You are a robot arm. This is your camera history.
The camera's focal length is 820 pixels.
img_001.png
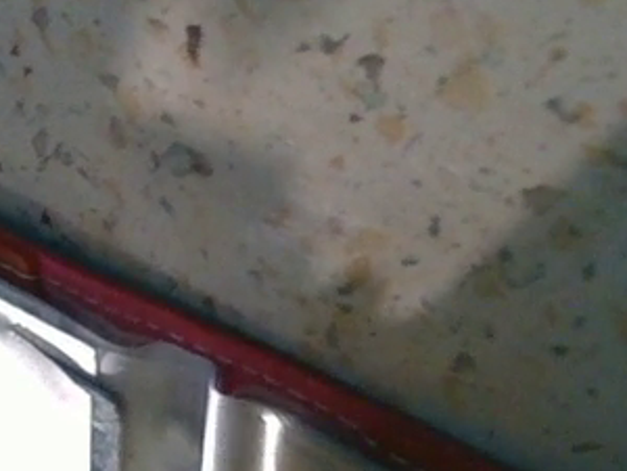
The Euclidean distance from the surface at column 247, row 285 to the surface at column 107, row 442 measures 0.028 m.
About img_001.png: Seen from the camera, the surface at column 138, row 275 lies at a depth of 0.091 m.
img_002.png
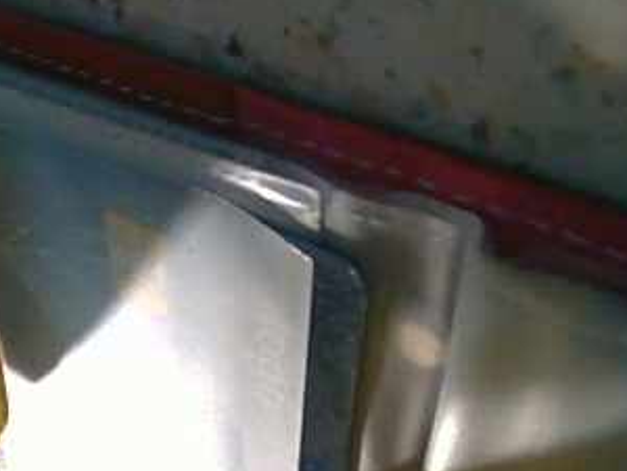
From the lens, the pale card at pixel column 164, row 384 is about 0.095 m away.
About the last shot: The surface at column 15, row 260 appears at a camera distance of 0.104 m.
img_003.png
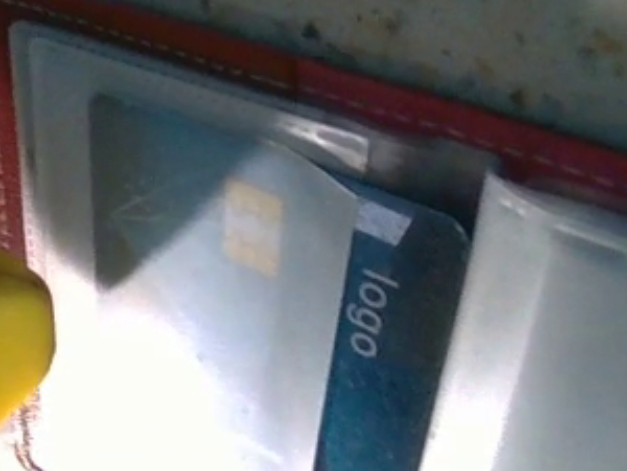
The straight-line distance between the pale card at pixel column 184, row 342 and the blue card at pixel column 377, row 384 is 0.032 m.
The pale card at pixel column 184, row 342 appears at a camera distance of 0.116 m.
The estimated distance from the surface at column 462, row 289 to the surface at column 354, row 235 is 0.013 m.
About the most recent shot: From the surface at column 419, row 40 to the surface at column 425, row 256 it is 0.022 m.
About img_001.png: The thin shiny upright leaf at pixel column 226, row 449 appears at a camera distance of 0.085 m.
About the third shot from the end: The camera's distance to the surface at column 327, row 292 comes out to 0.079 m.
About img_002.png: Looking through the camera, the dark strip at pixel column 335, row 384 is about 0.078 m away.
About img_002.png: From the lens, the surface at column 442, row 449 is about 0.074 m away.
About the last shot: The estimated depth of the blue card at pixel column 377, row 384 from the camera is 0.098 m.
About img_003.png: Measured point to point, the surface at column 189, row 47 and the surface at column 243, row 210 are 0.022 m apart.
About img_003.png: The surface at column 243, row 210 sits 0.100 m from the camera.
